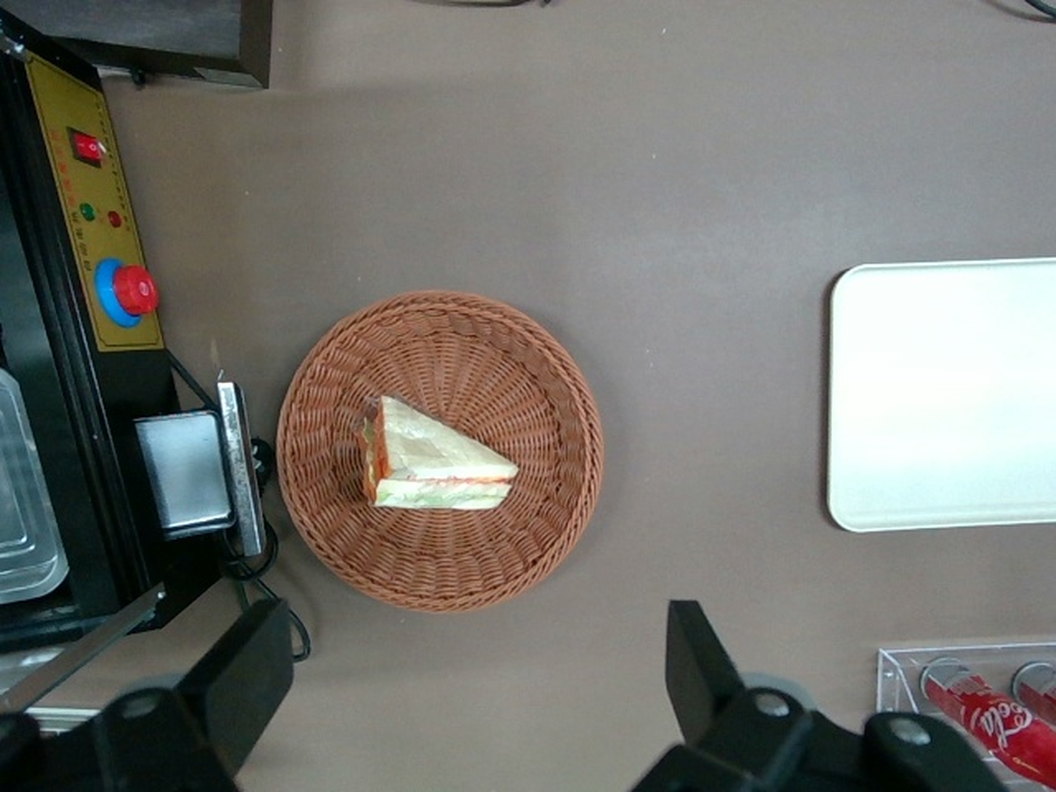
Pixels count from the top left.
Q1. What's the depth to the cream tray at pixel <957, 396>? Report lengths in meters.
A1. 0.634 m from the camera.

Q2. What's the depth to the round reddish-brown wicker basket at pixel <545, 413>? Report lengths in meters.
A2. 0.609 m from the camera.

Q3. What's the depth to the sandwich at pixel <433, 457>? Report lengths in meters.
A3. 0.530 m from the camera.

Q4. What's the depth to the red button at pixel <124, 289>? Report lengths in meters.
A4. 0.523 m from the camera.

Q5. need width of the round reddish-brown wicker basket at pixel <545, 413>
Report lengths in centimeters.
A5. Looks like 29.0 cm.

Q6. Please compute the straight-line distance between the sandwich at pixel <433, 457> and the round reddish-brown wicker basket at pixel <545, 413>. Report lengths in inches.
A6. About 5.0 in, straight-line.

